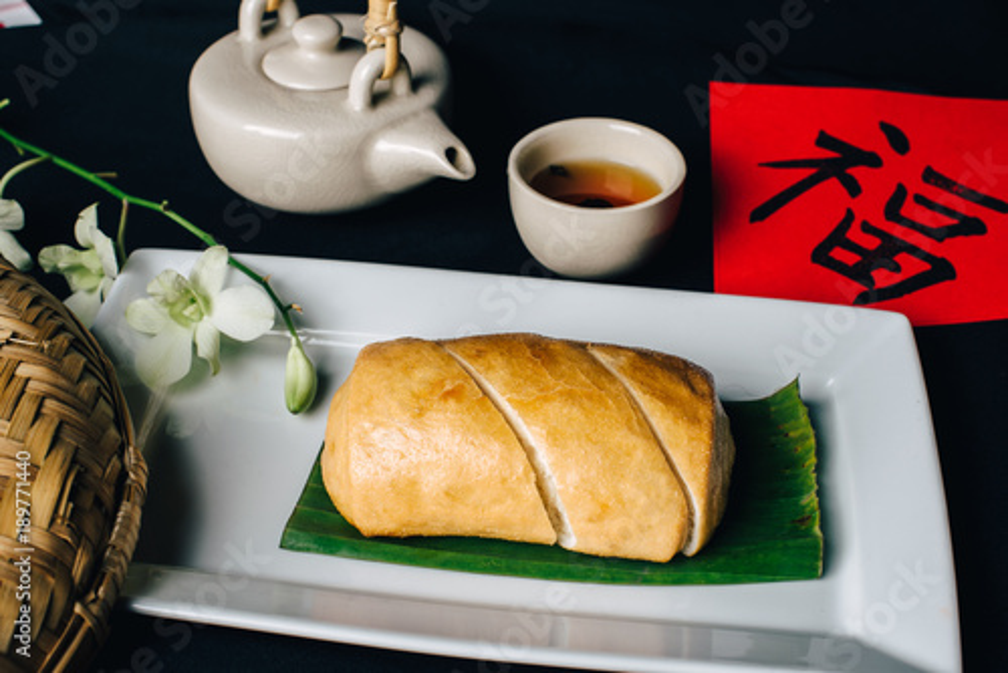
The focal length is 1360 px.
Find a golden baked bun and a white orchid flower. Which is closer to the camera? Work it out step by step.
Golden baked bun: pixel (529, 444), depth ≈ 48.7 cm
White orchid flower: pixel (194, 319), depth ≈ 54.9 cm
Comparison: 48.7 < 54.9
Closer to the camera: golden baked bun
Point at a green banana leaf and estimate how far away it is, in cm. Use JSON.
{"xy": [728, 559], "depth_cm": 48.8}
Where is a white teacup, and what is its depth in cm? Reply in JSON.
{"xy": [593, 224], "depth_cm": 55.5}
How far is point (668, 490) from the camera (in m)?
0.475
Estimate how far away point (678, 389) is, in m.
0.494
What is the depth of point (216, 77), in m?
0.591
